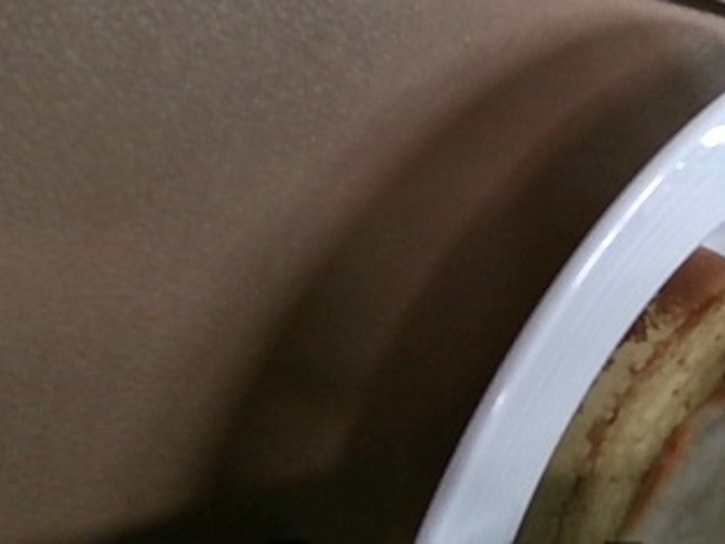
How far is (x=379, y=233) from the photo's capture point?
0.14 m

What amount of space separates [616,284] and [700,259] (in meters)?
0.05

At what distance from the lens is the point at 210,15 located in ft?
0.38

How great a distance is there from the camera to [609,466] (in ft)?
0.55

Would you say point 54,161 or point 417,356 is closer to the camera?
point 54,161

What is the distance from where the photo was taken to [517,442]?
13.3cm

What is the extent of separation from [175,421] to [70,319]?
0.076 feet

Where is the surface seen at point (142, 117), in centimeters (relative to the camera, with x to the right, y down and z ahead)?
(-2.6, -1.9, 11.6)

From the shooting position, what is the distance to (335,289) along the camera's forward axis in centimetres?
14.4

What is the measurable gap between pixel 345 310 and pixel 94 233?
0.04 meters

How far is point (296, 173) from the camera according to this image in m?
0.13

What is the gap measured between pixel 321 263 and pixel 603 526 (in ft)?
0.26

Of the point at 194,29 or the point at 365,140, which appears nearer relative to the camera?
the point at 194,29

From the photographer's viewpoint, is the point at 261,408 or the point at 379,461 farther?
the point at 379,461

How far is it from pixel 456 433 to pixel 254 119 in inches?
3.07

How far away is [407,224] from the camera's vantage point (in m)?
0.15

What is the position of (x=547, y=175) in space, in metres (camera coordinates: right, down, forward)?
(0.035, -0.018, 0.166)

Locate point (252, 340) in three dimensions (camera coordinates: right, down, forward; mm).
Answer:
(-16, 10, 137)

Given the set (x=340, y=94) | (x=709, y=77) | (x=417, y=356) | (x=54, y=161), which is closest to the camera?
(x=54, y=161)

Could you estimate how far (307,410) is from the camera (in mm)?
148

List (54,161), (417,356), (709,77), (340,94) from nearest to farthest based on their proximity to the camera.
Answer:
(54,161) → (340,94) → (417,356) → (709,77)

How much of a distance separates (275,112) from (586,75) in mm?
66

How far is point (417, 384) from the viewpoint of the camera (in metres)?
0.16
